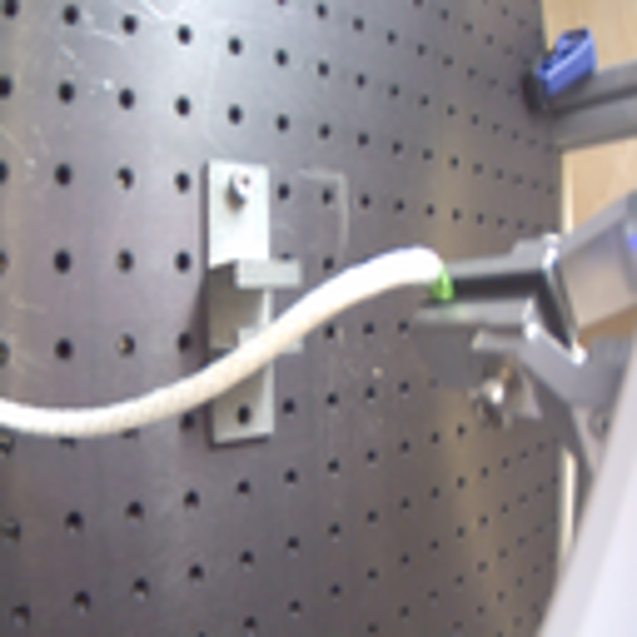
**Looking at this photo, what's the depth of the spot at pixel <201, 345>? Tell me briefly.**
From where the picture was taken, the spot at pixel <201, 345> is about 21 cm away.

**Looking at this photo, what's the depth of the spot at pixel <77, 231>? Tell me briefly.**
From where the picture was taken, the spot at pixel <77, 231> is about 18 cm away.

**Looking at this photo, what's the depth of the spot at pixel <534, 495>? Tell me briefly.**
From where the picture was taken, the spot at pixel <534, 495> is about 37 cm away.

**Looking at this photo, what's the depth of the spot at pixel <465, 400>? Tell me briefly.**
From where the picture was taken, the spot at pixel <465, 400> is about 31 cm away.

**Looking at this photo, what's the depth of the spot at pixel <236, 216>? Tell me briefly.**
From where the picture was taken, the spot at pixel <236, 216> is about 22 cm away.

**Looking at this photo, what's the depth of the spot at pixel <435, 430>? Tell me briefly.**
From where the picture was taken, the spot at pixel <435, 430> is about 30 cm away.

